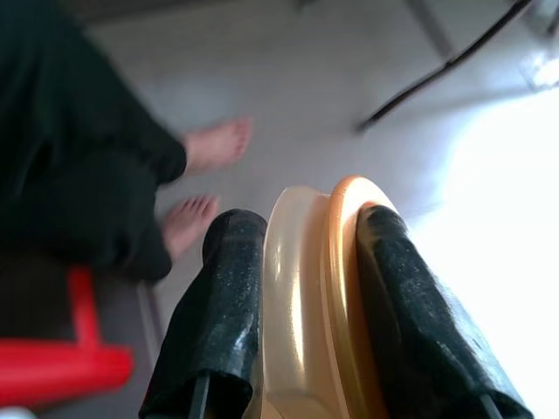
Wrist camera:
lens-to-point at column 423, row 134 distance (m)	0.880
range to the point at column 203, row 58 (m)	0.923
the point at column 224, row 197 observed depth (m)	0.806
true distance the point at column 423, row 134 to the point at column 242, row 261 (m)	0.904
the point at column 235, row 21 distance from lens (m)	0.967
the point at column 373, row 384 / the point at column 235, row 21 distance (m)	1.064
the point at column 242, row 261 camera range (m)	0.070
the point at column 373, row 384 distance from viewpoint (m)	0.062
